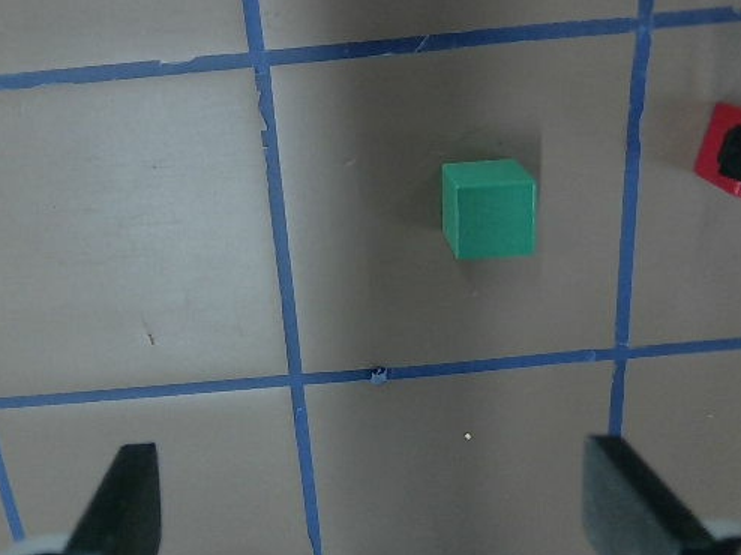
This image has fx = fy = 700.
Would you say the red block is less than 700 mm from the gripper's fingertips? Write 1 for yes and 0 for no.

1

